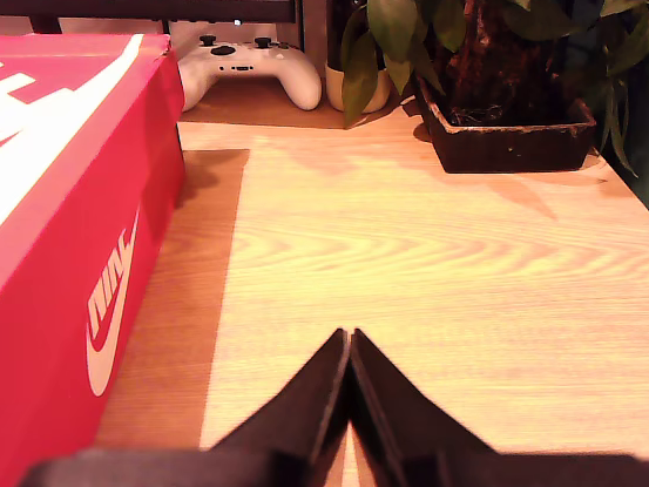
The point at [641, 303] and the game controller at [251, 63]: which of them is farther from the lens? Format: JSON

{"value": "game controller at [251, 63]"}

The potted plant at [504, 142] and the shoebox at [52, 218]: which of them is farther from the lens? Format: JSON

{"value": "potted plant"}

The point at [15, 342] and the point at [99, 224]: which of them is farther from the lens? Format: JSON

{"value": "point at [99, 224]"}

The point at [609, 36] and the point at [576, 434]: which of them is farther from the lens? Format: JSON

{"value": "point at [609, 36]"}

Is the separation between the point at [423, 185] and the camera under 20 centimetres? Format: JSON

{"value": false}

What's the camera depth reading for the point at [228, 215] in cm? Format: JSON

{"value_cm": 40.0}

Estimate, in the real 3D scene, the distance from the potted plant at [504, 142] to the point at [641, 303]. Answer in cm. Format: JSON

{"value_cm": 16.3}

